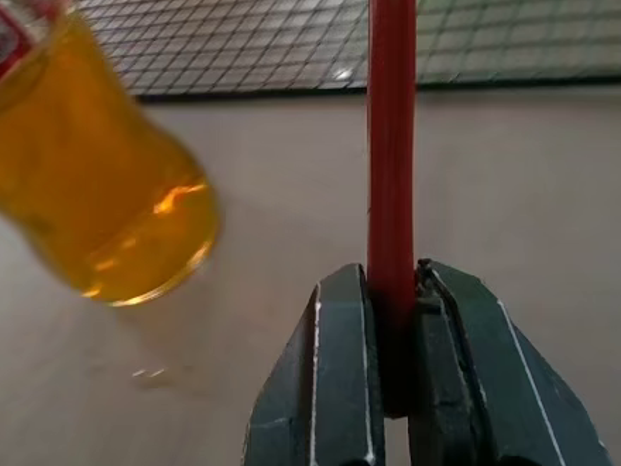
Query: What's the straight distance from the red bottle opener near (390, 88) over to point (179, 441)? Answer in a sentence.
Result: They're about 10.7 cm apart.
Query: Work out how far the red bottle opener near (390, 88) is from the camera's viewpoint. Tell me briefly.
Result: 8.4 cm or so.
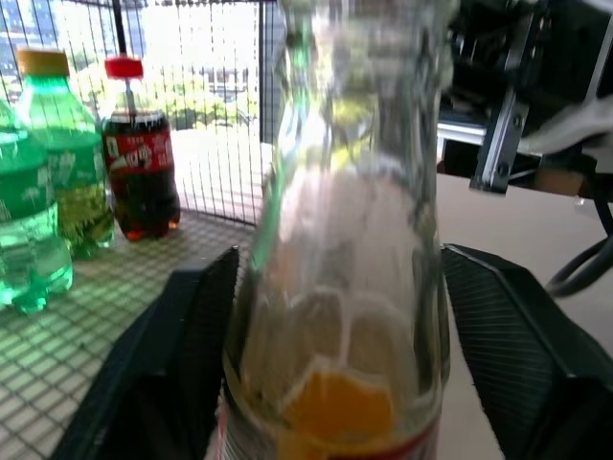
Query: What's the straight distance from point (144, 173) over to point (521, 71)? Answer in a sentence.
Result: They're about 28.5 cm apart.
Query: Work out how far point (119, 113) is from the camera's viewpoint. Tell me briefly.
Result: 30.5 cm or so.
